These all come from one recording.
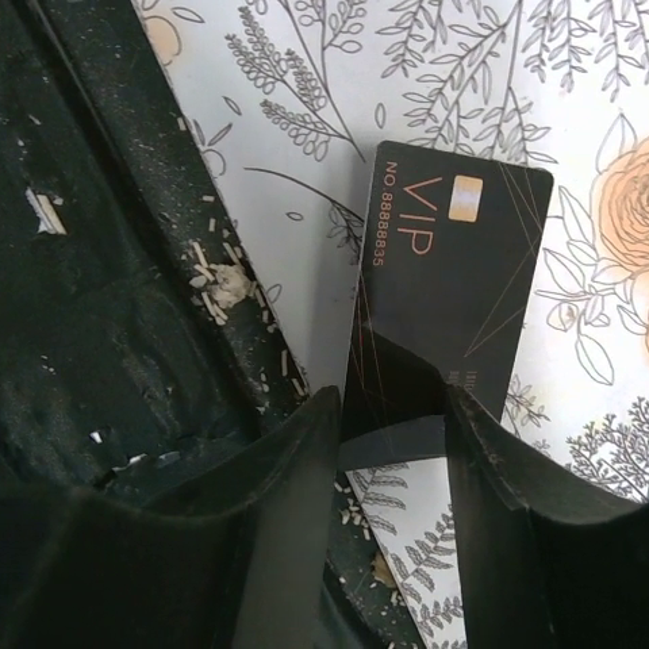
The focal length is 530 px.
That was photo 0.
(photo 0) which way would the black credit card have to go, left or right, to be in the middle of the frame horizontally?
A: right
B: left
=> B
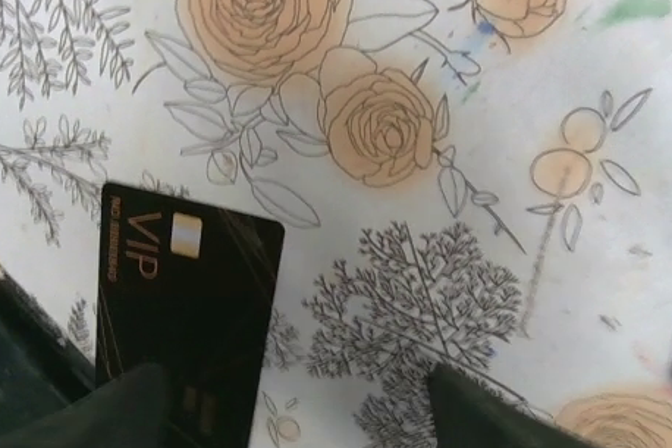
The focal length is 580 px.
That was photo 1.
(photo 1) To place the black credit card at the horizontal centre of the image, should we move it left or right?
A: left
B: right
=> B
